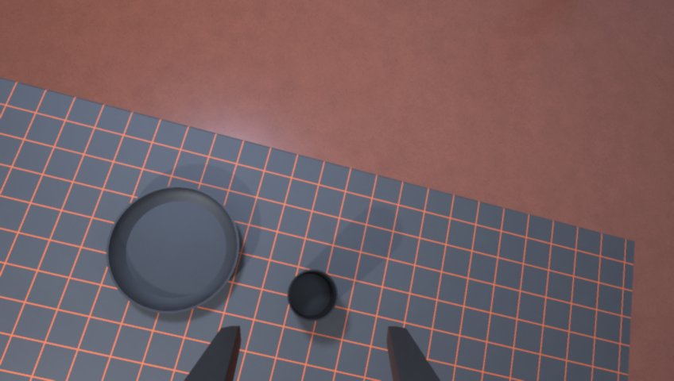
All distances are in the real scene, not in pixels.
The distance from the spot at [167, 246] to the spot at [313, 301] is 0.172 metres.
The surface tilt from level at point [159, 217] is 0 deg.
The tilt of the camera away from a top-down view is 15 deg.
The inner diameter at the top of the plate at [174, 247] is 0.132 metres.
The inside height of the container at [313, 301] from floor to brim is 0.046 metres.
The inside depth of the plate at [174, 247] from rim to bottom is 0.013 metres.
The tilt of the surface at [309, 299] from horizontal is 0 deg.
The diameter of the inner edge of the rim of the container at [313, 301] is 0.048 metres.
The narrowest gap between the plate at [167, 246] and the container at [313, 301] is 0.062 metres.
